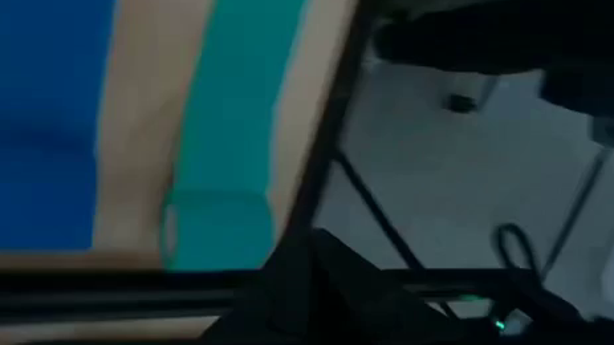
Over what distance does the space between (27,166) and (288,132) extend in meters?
0.14

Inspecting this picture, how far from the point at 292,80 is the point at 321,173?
2.65 inches

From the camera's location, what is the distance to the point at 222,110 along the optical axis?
23.2 centimetres

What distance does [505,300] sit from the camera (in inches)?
15.34

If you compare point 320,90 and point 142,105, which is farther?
point 320,90

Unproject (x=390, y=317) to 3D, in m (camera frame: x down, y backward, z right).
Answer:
(0.021, -0.063, 0.012)

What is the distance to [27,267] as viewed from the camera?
21.1 centimetres

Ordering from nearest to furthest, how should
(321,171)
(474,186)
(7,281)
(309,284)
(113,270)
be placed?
(309,284), (7,281), (113,270), (321,171), (474,186)

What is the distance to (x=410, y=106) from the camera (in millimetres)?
1258

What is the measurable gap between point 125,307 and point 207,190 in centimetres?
8.0

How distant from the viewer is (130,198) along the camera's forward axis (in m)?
0.22

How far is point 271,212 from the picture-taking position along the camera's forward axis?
0.25 meters

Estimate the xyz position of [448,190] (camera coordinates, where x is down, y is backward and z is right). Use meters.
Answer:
(0.060, -1.488, 0.472)

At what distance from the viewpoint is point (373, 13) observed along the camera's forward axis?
25.6 cm

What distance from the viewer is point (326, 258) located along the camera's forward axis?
86mm

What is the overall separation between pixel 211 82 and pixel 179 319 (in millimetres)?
147

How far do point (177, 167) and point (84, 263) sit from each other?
7.3cm

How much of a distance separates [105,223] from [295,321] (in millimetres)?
186

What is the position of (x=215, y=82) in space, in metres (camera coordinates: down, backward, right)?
(-0.047, -0.224, -0.049)

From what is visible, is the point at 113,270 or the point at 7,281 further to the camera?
the point at 113,270

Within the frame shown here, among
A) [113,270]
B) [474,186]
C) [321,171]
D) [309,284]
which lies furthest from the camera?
[474,186]

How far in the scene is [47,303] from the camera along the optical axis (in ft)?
0.69
